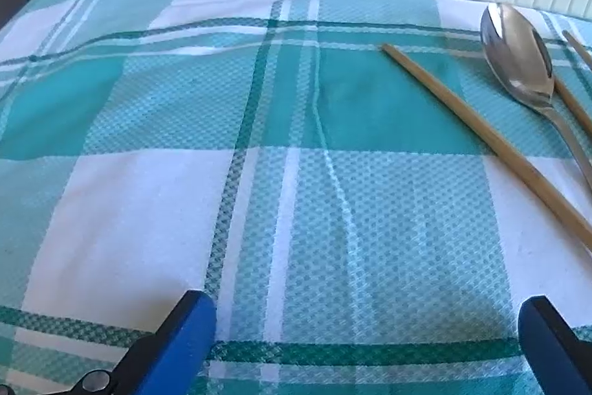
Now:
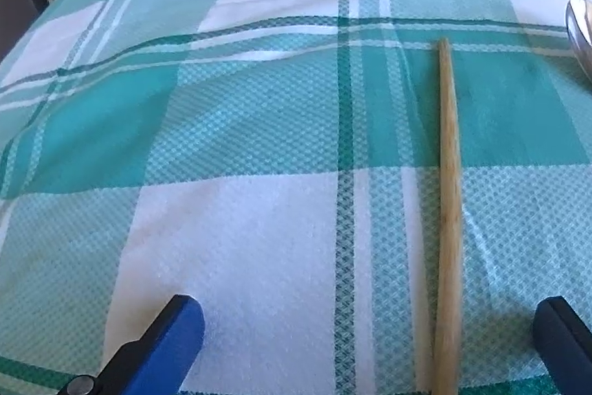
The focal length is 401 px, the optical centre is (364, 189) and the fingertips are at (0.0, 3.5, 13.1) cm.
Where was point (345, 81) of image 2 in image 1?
[259, 74]
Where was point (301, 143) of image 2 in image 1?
[210, 125]
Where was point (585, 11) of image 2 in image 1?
[501, 13]
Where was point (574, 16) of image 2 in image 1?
[490, 19]
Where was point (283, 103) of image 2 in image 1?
[203, 91]
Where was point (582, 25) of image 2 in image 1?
[497, 27]
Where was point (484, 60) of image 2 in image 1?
[396, 59]
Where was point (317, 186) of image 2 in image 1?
[215, 160]
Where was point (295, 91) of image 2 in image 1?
[215, 82]
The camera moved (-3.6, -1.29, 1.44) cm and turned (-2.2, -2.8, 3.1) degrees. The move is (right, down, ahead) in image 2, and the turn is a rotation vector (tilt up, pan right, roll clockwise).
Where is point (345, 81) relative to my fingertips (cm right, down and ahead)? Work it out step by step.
Same point in image 1: (259, 74)
Lens distortion: too large to triangulate
Estimated depth ≈ 16.7 cm
Right of the camera = (x − centre x) × depth ÷ focal length = (345 − 364) × 16.7 ÷ 401 = -0.8 cm
Down from the camera = (y − centre y) × depth ÷ focal length = (81 − 189) × 16.7 ÷ 401 = -4.5 cm
From the fingertips = (right, down, depth) − fingertips = (-0.8, -4.5, 16.7) − (0.0, 3.5, 13.1) = (-0.8, -8.0, 3.6) cm
Between the fingers? no
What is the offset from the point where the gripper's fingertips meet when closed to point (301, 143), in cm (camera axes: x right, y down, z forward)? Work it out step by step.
Same point in image 1: (210, 125)
Lens distortion: too large to triangulate
Estimated depth ≈ 14.8 cm
Right of the camera = (x − centre x) × depth ÷ focal length = (301 − 364) × 14.8 ÷ 401 = -2.3 cm
Down from the camera = (y − centre y) × depth ÷ focal length = (143 − 189) × 14.8 ÷ 401 = -1.7 cm
From the fingertips = (right, down, depth) − fingertips = (-2.3, -1.7, 14.8) − (0.0, 3.5, 13.1) = (-2.3, -5.2, 1.7) cm
Between the fingers? no
